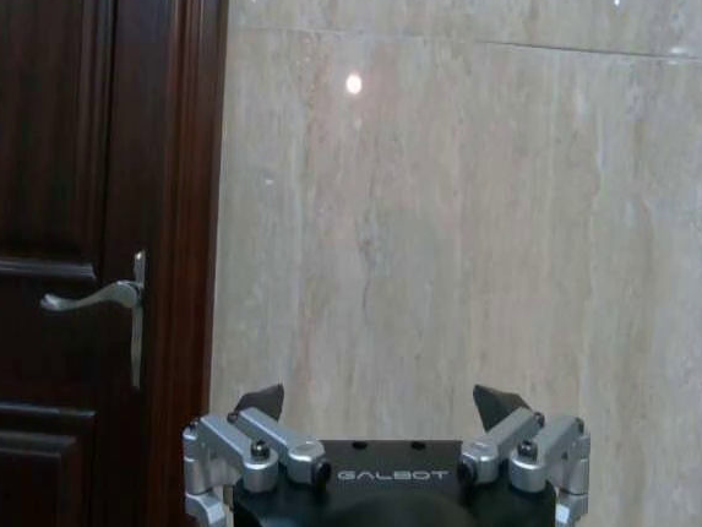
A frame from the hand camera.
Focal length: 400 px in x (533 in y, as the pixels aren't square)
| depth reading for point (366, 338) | 38.6 centimeters. |
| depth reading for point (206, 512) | 14.4 centimeters. |
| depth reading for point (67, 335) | 50.2 centimeters. |
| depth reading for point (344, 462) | 13.0 centimeters. |
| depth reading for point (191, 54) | 37.8 centimeters. |
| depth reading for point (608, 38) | 37.6 centimeters. |
